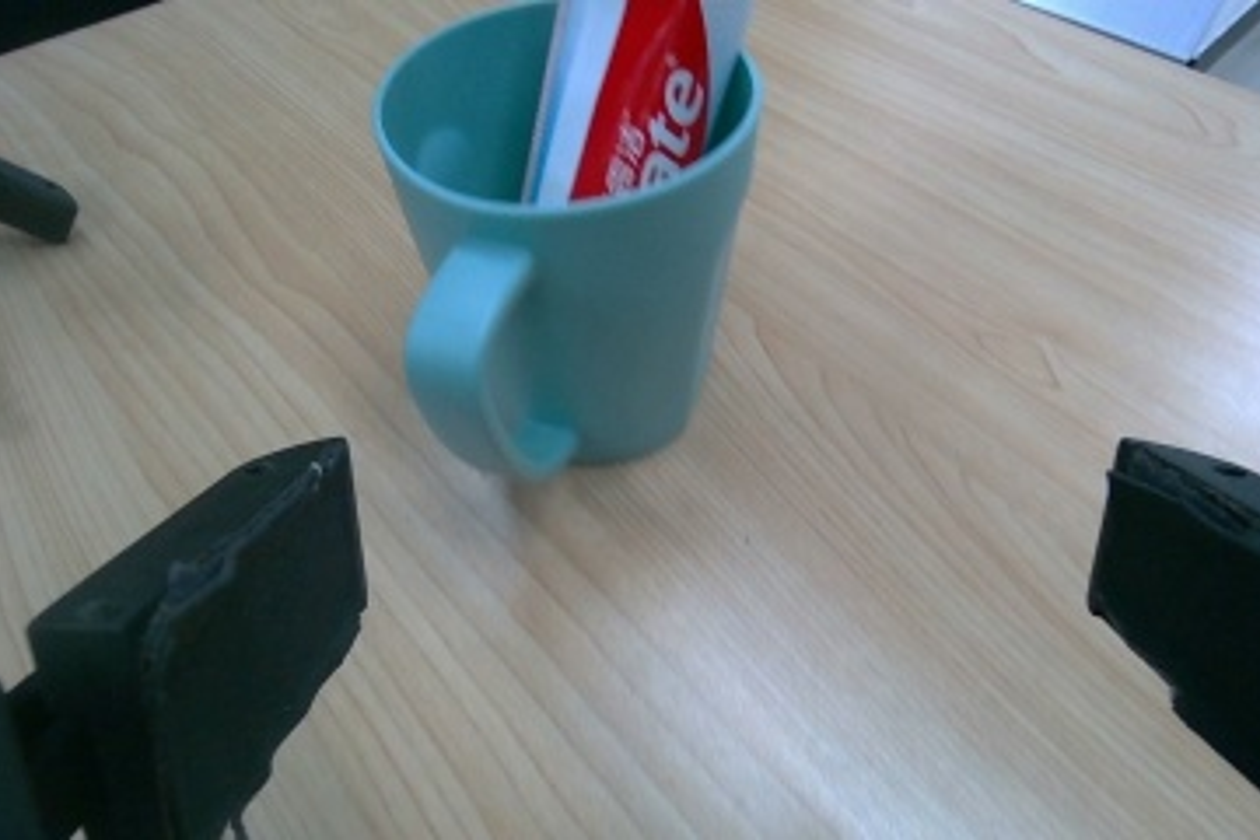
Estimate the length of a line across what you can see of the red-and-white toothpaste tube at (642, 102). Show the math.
True size ~ 4.1 cm
Edges: (545, 84), (713, 116)
Size in the image = sqrt((713 - 545)**2 + (116 - 84)**2) = 171 px
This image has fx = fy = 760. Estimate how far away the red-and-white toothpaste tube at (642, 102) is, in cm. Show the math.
Depth = focal length * true size / size in the image = 760 * 4.1 / 171 = 18.2 cm
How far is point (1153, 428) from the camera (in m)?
0.229
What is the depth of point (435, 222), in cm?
15.3
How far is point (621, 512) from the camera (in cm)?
21.8
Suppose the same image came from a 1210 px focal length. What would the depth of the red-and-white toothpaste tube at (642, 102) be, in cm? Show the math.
Depth = focal length * true size / size in the image = 1210 * 4.1 / 171 = 29.0 cm
